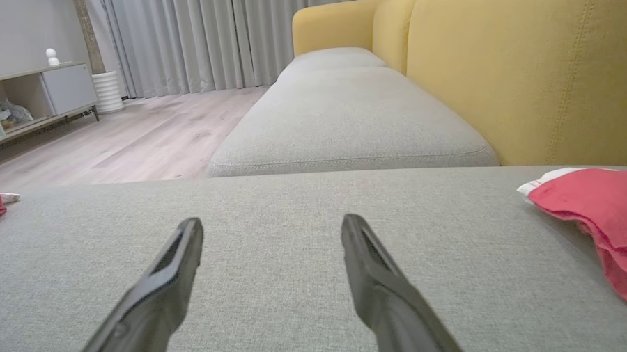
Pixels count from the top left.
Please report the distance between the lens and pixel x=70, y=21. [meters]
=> 2.987
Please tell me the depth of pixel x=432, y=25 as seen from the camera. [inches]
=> 46.5
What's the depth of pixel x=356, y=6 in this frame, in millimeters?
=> 2698
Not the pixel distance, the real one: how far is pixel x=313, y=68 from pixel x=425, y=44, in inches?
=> 21.9
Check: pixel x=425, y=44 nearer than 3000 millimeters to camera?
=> yes
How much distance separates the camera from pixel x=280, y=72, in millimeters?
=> 3742
